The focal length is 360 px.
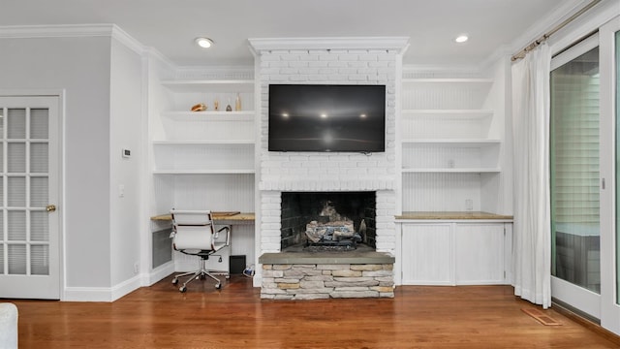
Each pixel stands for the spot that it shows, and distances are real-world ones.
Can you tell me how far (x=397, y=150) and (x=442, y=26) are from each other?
1.30 m

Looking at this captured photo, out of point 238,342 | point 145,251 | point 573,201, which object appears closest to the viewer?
point 238,342

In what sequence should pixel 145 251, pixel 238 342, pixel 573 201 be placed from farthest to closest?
pixel 145 251
pixel 573 201
pixel 238 342

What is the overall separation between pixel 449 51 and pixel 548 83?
120cm

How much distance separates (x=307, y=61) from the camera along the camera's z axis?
3.91m

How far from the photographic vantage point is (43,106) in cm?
354

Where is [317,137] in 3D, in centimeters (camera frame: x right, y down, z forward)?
(8, -40, 387)

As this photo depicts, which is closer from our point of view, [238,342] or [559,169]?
[238,342]

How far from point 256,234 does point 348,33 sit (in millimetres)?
2341

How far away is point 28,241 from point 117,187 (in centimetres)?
96

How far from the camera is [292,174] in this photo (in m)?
3.92

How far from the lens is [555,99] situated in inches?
134

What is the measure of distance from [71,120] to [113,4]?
4.04 feet

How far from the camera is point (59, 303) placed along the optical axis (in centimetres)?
345

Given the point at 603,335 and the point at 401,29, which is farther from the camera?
the point at 401,29

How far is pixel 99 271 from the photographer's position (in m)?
3.53

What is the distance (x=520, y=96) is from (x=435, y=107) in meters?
1.10

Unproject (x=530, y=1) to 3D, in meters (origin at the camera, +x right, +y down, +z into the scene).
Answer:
(1.84, -1.44, 3.03)

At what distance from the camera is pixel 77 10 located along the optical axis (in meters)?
3.20

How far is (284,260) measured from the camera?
11.8 feet

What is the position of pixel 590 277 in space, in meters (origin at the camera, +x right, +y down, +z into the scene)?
(2.30, 0.85, 2.97)

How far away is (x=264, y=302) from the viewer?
3.48 m

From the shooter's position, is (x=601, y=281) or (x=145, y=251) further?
(x=145, y=251)
